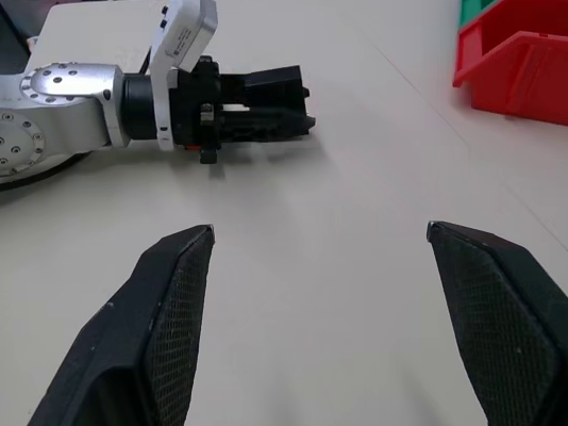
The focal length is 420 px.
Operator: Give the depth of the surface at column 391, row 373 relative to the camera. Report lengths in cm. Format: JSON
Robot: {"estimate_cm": 21.7}
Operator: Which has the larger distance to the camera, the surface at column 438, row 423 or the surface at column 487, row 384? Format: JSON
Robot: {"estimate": "surface at column 438, row 423"}
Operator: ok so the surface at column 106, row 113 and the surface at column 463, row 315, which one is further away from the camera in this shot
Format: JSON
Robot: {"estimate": "surface at column 106, row 113"}
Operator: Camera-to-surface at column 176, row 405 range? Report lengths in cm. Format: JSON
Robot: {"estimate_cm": 7.2}
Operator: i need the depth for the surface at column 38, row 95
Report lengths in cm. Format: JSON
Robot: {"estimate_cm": 27.8}
